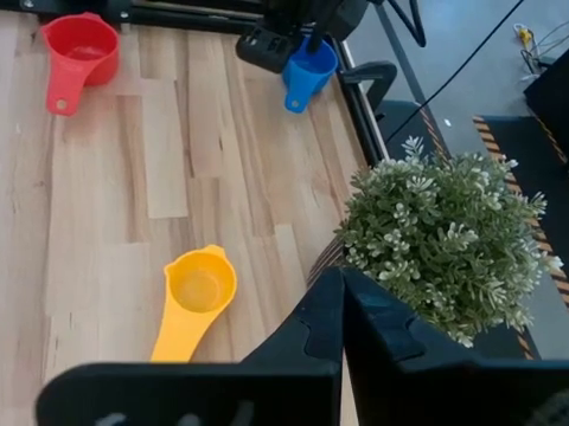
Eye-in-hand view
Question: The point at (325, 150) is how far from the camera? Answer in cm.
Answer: Around 54.0 cm.

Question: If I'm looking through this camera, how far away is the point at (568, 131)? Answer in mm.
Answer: Around 2093 mm.

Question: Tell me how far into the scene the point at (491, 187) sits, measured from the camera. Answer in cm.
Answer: Approximately 26.0 cm.

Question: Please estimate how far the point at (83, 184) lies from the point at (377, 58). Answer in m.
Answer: Somewhere around 2.024 m.

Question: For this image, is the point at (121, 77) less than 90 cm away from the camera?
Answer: Yes.

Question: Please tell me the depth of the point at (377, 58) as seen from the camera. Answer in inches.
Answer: Somewhere near 83.4 in.

